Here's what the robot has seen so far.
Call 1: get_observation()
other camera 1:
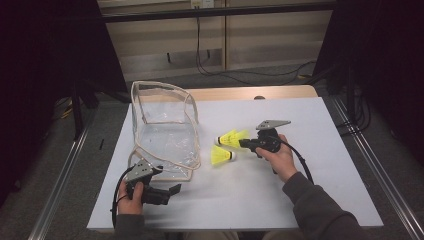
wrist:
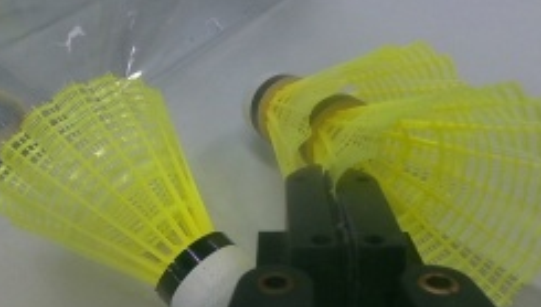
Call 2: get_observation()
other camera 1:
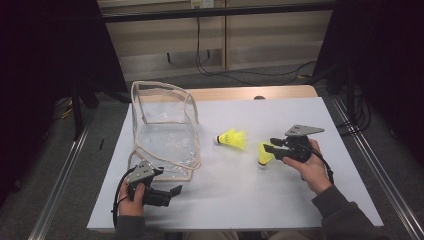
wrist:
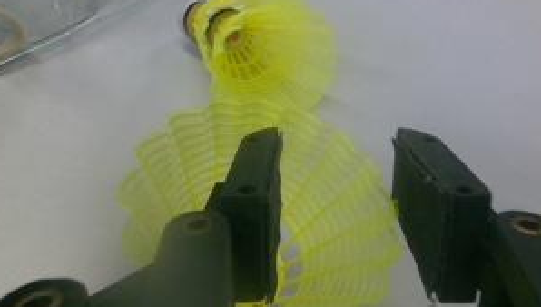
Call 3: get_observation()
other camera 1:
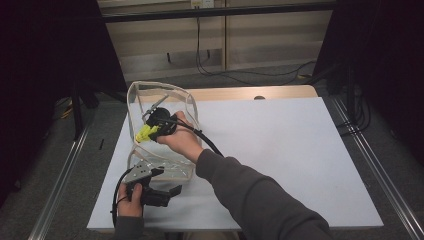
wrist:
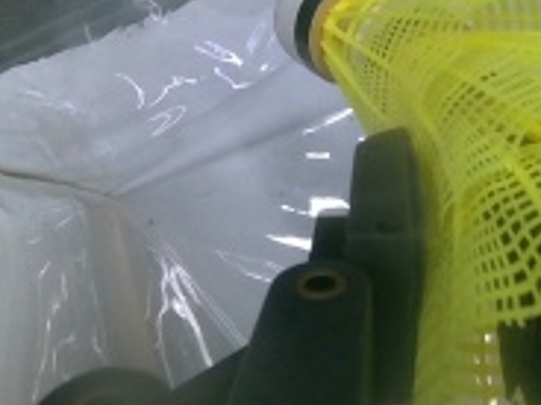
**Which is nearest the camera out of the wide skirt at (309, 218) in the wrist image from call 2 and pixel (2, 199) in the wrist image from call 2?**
The wide skirt at (309, 218) in the wrist image from call 2.

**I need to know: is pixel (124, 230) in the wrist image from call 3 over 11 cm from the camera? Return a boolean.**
True

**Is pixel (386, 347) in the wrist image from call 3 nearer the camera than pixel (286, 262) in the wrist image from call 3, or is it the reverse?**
Pixel (386, 347) in the wrist image from call 3.

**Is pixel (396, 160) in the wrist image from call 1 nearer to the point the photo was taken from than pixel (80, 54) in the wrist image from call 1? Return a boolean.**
True

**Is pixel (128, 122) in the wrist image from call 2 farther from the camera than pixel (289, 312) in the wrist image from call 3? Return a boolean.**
True

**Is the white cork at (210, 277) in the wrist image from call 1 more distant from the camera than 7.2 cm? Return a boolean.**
True

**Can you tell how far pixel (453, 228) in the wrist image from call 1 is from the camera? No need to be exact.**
13 cm.

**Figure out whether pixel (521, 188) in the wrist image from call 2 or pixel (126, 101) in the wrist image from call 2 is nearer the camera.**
Pixel (521, 188) in the wrist image from call 2.

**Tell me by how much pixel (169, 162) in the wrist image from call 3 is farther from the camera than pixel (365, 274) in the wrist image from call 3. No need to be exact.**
18 cm.

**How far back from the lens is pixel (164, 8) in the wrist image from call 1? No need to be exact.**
28 cm.

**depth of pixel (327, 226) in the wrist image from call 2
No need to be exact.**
16 cm.

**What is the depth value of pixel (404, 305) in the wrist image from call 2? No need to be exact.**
14 cm.

